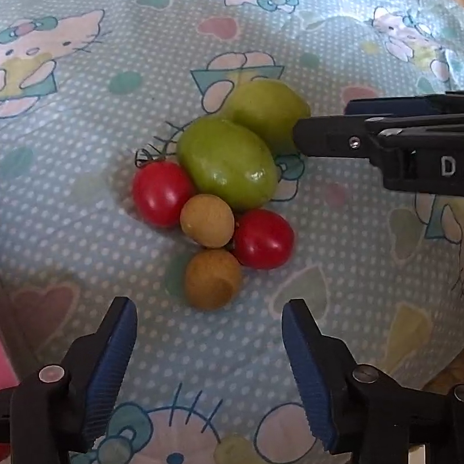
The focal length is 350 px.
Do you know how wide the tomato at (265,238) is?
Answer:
2.9 cm
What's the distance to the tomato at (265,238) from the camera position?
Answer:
The camera is 15.6 cm from the tomato at (265,238).
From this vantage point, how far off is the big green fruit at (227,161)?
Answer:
It's about 15.9 cm away.
